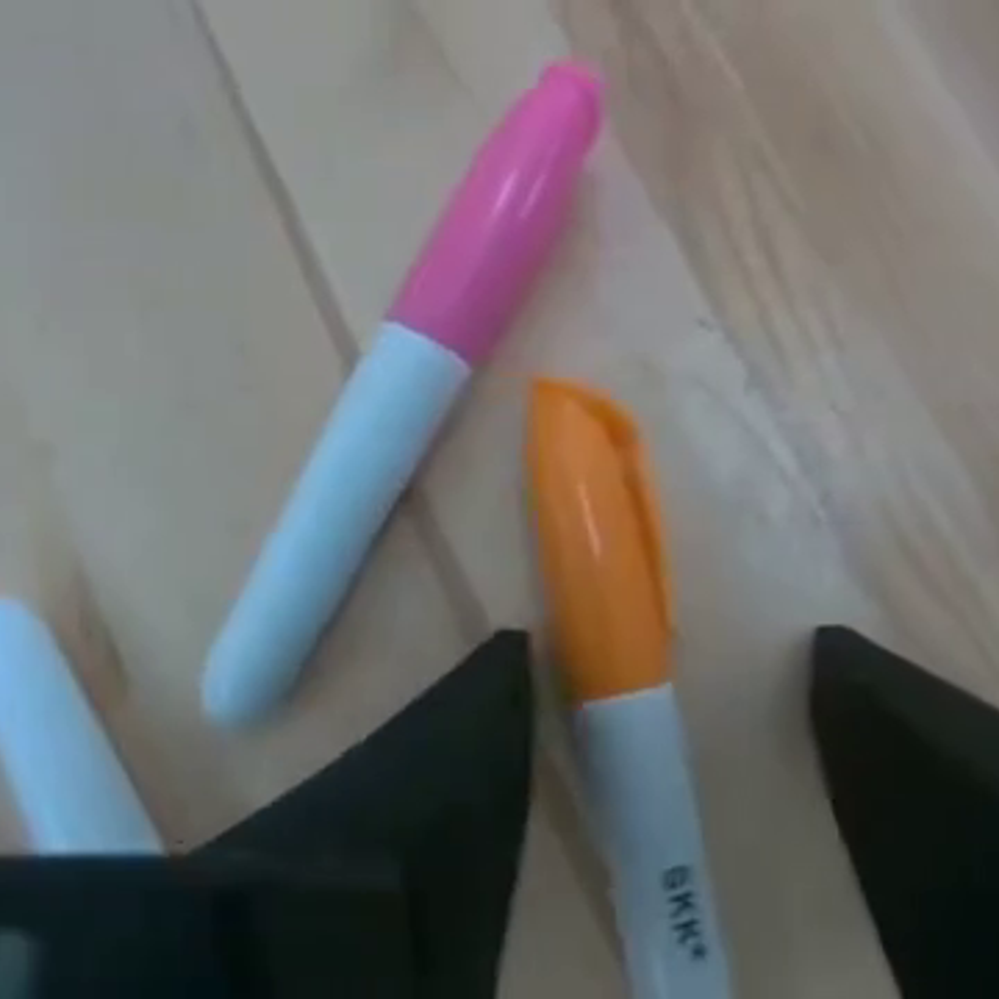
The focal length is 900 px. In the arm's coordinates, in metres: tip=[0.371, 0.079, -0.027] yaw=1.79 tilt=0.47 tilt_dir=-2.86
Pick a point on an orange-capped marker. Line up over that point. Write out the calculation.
Orange-capped marker: at (611, 625)
Going straight down, the gripper lands at: (671, 658)
Offset right in the picture ≈ -0.007 m
Offset up in the picture ≈ 0.005 m
Picture right, in the arm's axes = (cos(yaw), sin(yaw)) = (cos(1.79), sin(1.79)) = (-0.217, 0.976)
Picture up, in the arm's axes = (-sin(yaw), cos(yaw)) = (-0.976, -0.217)
Move = offset right × picture right + offset up × picture up = -0.007 × (-0.217, 0.976) + 0.005 × (-0.976, -0.217) = (-0.003, -0.008) m
Goal = tip + move = (0.371, 0.079) + (-0.003, -0.008) = (0.368, 0.071) m
Length of the move = √((-0.003)² + (-0.008)²) = 0.009 m
Lined up already (within 0.02 m)? 0.009 < 0.02, so yes
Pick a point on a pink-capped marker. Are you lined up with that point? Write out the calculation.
Pink-capped marker: at (400, 389)
Going straight down, the gripper lands at: (671, 658)
Offset right in the picture ≈ -0.030 m
Offset up in the picture ≈ 0.028 m
Picture right, in the arm's axes = (cos(yaw), sin(yaw)) = (cos(1.79), sin(1.79)) = (-0.217, 0.976)
Picture up, in the arm's axes = (-sin(yaw), cos(yaw)) = (-0.976, -0.217)
Move = offset right × picture right + offset up × picture up = -0.030 × (-0.217, 0.976) + 0.028 × (-0.976, -0.217) = (-0.021, -0.035) m
Goal = tip + move = (0.371, 0.079) + (-0.021, -0.035) = (0.350, 0.044) m
Length of the move = √((-0.021)² + (-0.035)²) = 0.041 m
Lined up (within 0.02 m)? 0.041 ≥ 0.02, so no
